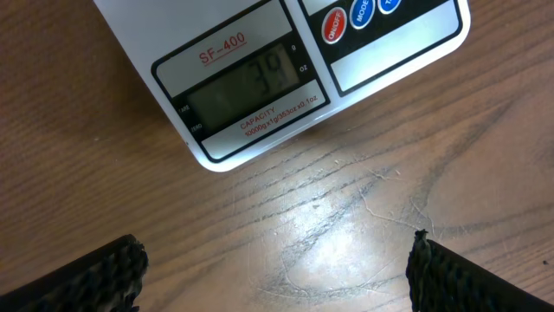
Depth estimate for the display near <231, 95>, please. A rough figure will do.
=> 5 in.
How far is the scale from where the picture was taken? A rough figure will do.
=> 5 in.
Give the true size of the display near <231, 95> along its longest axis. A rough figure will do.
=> 2 in.
